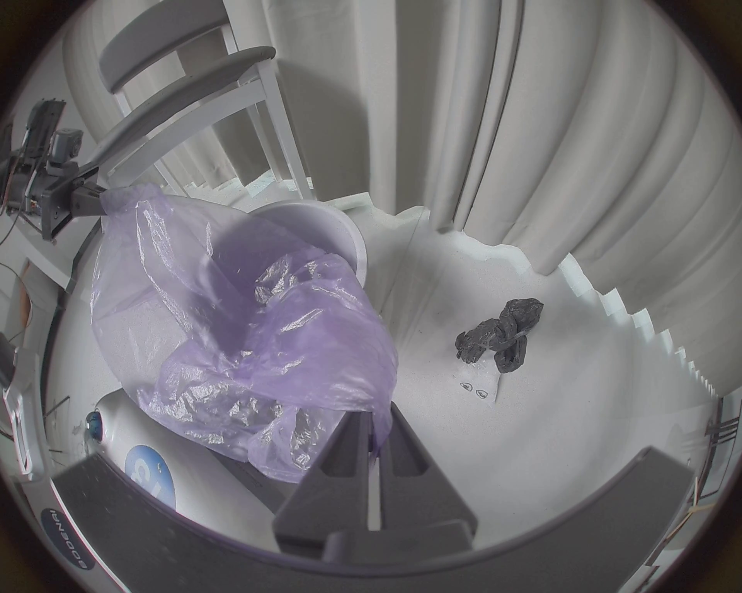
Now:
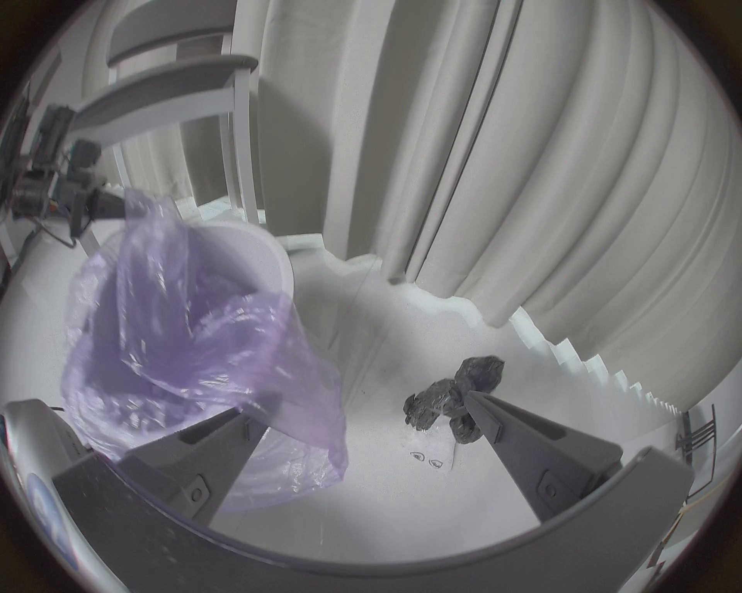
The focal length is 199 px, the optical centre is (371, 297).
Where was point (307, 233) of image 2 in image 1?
[354, 194]
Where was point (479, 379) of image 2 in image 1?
[521, 319]
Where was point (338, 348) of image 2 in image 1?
[396, 295]
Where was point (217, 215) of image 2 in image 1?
[263, 190]
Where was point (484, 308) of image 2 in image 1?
[532, 256]
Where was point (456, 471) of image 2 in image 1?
[499, 404]
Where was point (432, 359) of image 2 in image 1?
[481, 302]
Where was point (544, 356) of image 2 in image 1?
[592, 305]
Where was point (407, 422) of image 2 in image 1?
[458, 356]
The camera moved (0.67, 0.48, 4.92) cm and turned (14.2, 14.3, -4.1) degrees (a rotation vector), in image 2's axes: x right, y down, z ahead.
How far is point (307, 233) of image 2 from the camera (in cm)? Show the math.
Match in image 1: (354, 194)
Lens distortion: too large to triangulate
Depth ≈ 54.9 cm
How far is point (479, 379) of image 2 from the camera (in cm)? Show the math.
Match in image 1: (521, 319)
Lens distortion: too large to triangulate
Depth ≈ 21.4 cm
